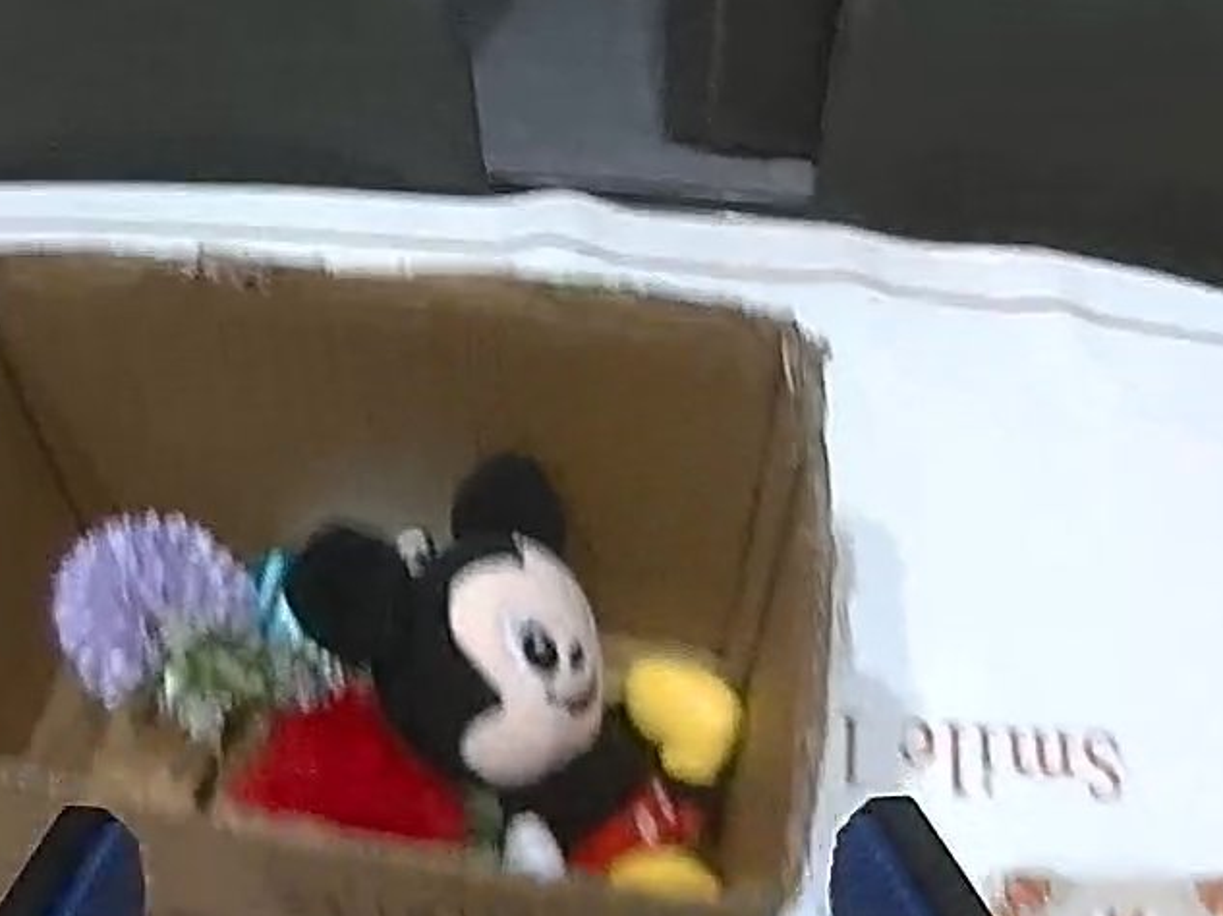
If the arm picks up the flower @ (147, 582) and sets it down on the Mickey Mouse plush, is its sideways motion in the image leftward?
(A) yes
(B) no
B
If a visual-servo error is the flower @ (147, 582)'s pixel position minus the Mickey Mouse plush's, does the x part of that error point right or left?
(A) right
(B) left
B
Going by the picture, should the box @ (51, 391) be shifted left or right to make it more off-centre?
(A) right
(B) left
B
